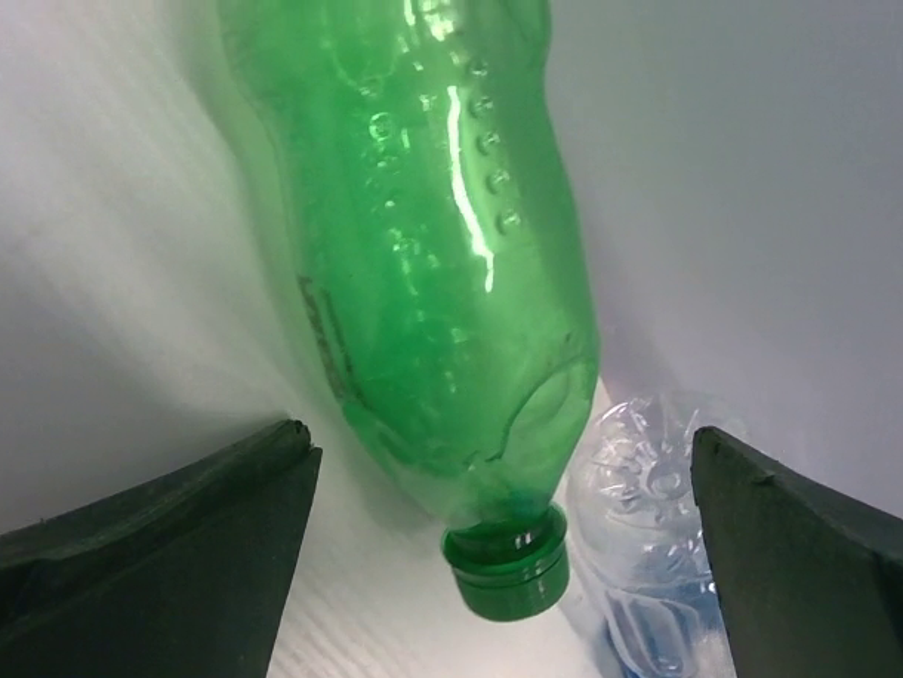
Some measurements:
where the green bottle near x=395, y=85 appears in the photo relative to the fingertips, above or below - Above.
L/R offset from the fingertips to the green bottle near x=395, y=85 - Left 1.5 cm.
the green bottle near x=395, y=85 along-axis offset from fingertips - 1.8 cm.
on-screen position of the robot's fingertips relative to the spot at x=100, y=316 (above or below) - Below.
